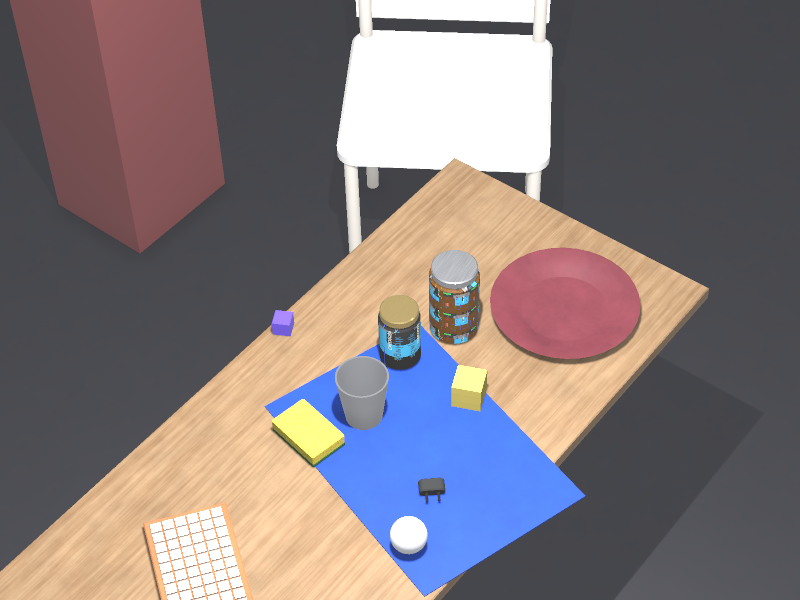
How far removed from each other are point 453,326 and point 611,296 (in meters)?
0.294

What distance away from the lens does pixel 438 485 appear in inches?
101.50

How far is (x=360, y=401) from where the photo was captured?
8.538 feet

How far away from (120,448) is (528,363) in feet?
3.615

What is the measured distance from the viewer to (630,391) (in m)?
3.569

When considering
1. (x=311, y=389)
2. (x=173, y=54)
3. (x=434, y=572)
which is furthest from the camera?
(x=173, y=54)

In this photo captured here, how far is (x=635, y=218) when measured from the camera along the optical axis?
391.9cm

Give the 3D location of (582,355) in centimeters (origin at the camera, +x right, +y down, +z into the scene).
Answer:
(30.1, 9.2, 274.7)

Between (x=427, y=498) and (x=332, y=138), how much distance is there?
1.724 metres

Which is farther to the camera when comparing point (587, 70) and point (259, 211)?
point (587, 70)

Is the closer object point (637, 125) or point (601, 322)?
point (601, 322)

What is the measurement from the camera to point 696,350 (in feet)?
11.951

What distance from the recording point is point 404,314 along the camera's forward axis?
2.681 metres

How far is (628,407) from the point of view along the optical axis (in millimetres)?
3540

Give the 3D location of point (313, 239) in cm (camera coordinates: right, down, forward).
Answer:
(-20.2, -14.2, 389.4)

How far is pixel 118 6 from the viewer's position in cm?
340.4

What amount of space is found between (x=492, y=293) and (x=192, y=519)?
65.9 centimetres
